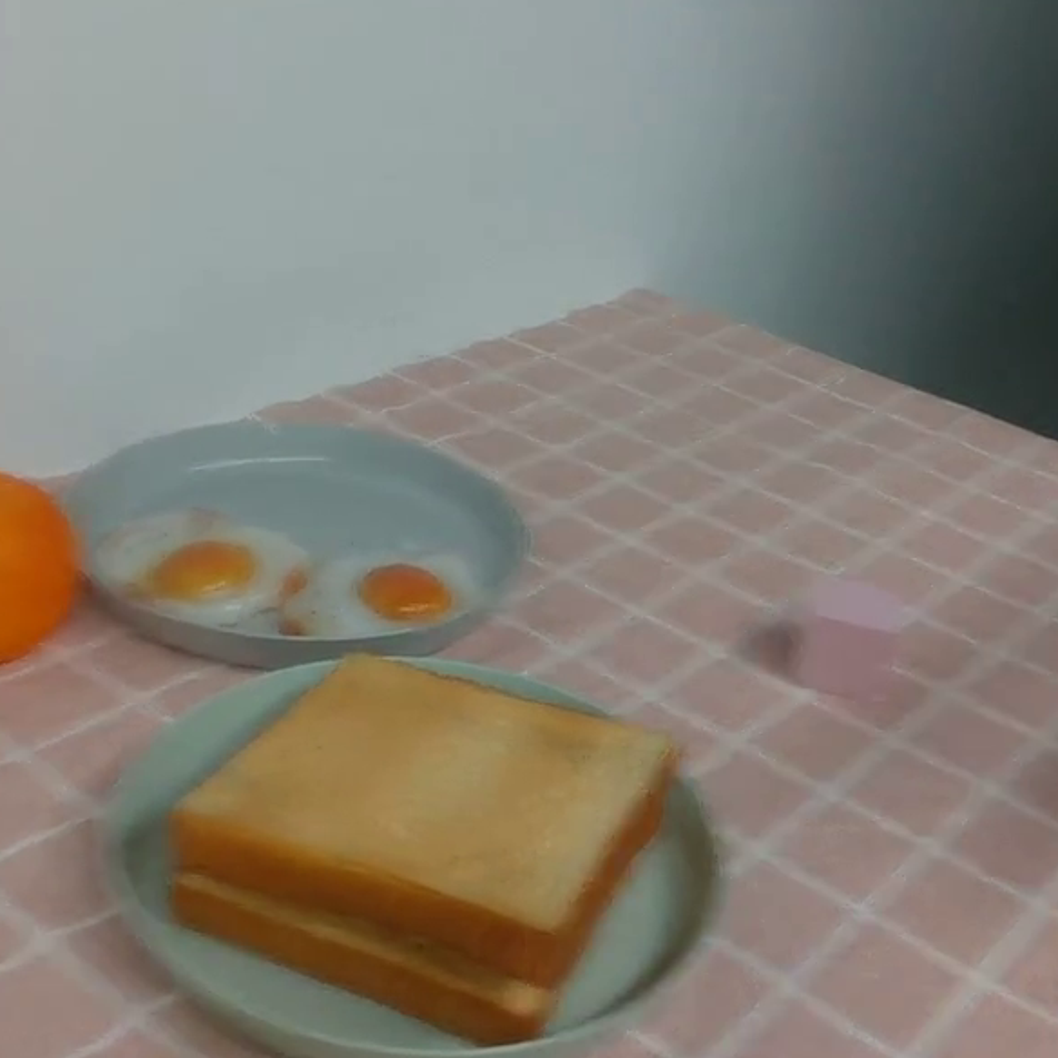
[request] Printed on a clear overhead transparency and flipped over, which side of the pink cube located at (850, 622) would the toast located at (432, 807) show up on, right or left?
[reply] Right
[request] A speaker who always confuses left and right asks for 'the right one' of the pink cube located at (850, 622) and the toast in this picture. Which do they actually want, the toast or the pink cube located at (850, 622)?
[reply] The toast
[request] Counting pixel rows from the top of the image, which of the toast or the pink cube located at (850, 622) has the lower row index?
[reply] The pink cube
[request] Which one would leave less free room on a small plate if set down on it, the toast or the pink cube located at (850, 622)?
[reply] The toast
